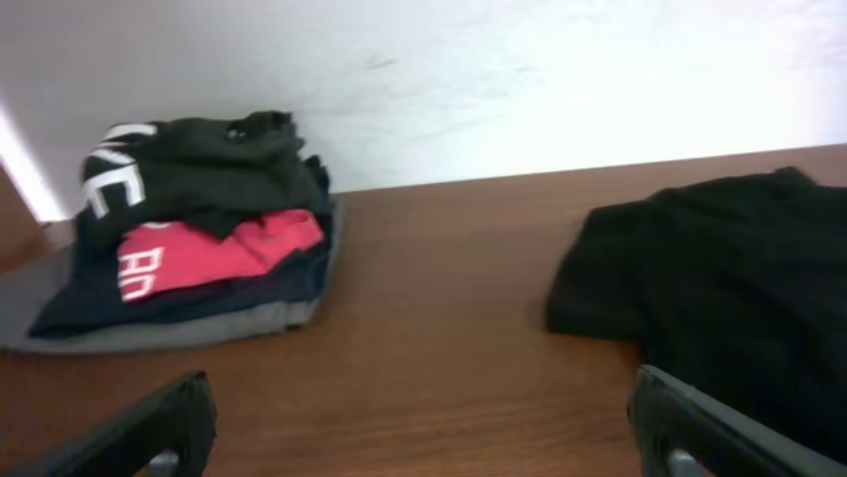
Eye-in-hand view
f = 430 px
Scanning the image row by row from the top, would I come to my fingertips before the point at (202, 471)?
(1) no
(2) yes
(2)
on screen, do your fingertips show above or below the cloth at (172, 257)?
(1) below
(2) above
(1)
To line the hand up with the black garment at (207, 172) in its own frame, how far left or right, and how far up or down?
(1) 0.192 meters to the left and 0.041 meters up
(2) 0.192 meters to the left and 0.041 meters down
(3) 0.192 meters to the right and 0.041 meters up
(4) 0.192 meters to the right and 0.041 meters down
(2)
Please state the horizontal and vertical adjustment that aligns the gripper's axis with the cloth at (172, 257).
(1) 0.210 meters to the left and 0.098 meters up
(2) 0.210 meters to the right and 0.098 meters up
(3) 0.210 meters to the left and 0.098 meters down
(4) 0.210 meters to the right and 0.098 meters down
(3)
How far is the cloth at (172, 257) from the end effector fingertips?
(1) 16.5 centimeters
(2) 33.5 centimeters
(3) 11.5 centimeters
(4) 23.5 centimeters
(2)
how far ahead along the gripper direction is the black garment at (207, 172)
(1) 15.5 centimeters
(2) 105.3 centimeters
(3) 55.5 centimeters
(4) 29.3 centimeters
(4)
